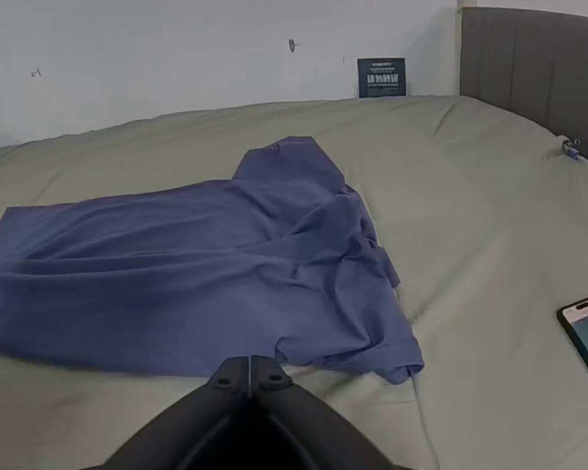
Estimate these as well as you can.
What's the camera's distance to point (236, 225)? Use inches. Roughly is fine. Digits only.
18
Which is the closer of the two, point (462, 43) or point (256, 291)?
point (256, 291)
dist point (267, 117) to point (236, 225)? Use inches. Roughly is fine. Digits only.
21
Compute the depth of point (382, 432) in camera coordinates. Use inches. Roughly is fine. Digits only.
9
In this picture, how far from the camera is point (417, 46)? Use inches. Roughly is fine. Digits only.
41
